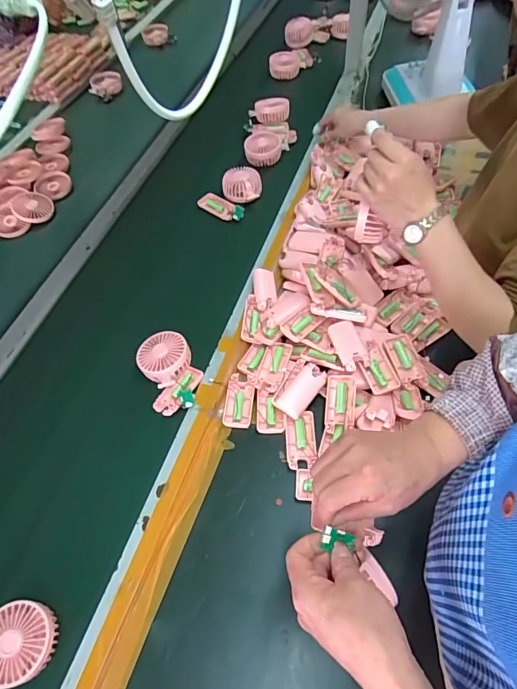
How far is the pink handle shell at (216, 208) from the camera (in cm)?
96.4
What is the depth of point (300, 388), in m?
0.673
